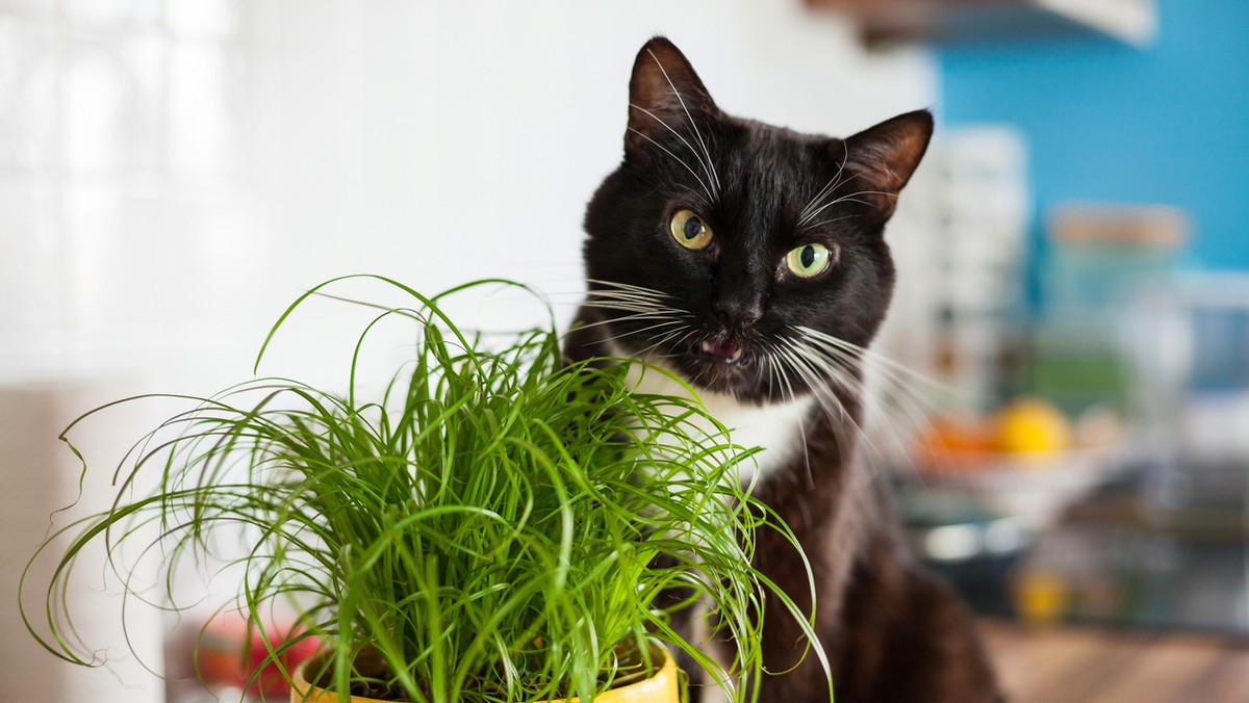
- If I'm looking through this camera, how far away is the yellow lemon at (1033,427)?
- 159.4 cm
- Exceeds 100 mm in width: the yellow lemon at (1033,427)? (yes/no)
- no
